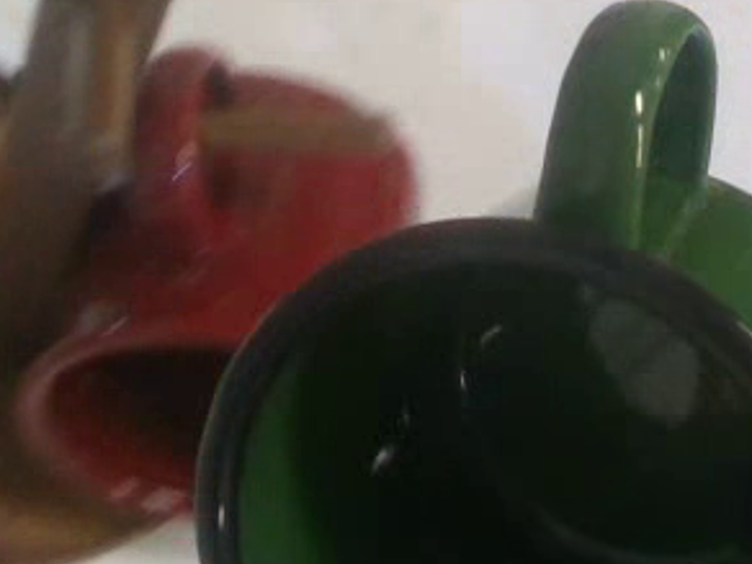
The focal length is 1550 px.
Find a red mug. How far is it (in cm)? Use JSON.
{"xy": [238, 207], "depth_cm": 36.5}
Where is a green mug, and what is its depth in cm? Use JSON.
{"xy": [495, 459], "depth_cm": 23.3}
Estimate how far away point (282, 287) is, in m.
0.36
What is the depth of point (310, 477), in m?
0.21
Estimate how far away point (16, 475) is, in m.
0.43
